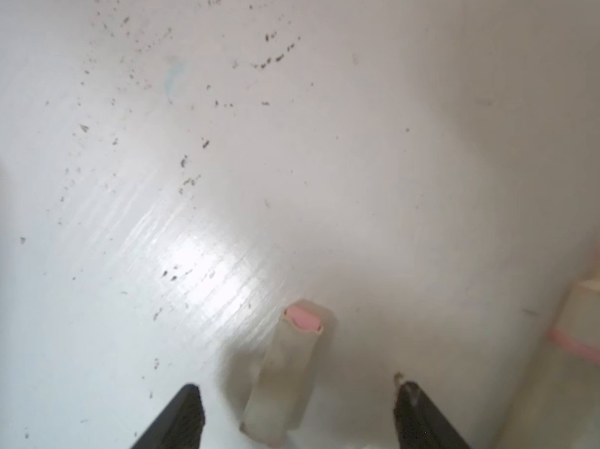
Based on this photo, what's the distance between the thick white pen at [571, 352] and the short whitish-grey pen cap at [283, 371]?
approximately 3.1 inches
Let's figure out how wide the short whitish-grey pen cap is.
approximately 0.6 inches
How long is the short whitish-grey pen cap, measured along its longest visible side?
approximately 1.6 inches
